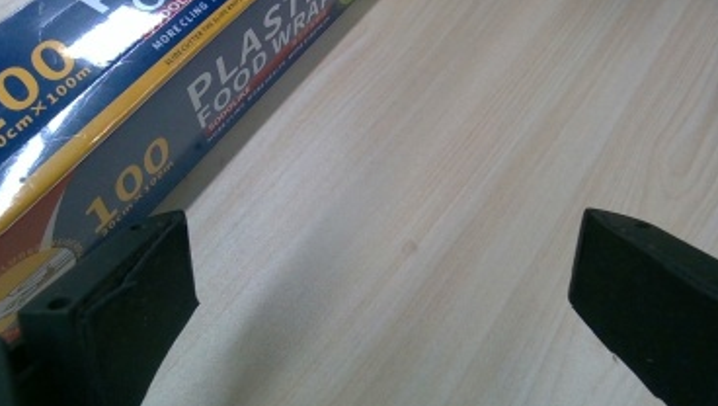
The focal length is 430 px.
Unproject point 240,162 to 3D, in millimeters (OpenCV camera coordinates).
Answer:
(-48, -16, 170)

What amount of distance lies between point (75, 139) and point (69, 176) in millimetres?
10

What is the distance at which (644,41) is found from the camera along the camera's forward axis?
0.758ft

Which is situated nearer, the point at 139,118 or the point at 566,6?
the point at 139,118

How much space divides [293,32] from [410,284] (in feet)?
0.371

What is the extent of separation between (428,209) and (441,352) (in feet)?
0.183

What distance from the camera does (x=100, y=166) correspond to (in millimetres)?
119

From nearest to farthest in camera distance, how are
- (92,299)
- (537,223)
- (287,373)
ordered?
1. (92,299)
2. (287,373)
3. (537,223)

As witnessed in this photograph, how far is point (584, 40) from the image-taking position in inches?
8.83

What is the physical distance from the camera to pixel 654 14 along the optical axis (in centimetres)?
23.9

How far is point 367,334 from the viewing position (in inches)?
6.15

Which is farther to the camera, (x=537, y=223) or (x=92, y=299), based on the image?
(x=537, y=223)

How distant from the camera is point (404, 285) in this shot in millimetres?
165

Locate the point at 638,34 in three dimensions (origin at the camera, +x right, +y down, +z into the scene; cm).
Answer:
(15.0, -9.1, 23.2)

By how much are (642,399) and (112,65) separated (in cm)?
21.9

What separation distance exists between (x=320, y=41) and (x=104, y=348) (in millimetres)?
169

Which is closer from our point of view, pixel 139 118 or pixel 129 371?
pixel 129 371

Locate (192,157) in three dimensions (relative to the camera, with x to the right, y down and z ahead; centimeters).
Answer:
(-6.4, -1.8, 16.0)

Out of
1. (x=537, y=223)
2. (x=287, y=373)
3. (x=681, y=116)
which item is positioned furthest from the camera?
(x=681, y=116)

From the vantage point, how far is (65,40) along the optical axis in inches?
4.69

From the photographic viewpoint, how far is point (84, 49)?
11.9 centimetres

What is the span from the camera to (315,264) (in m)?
0.162

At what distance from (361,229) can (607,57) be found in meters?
0.162
